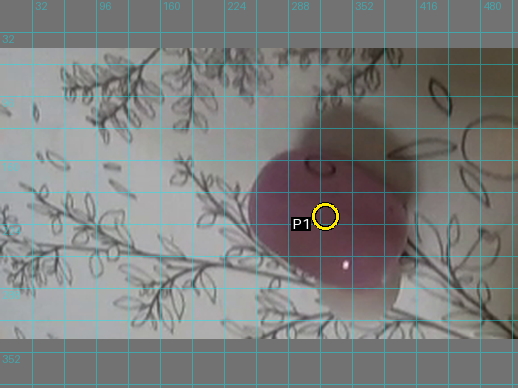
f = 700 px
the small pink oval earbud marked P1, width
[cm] 2.2 centimeters
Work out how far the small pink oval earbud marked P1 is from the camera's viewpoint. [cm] 9.1 centimeters
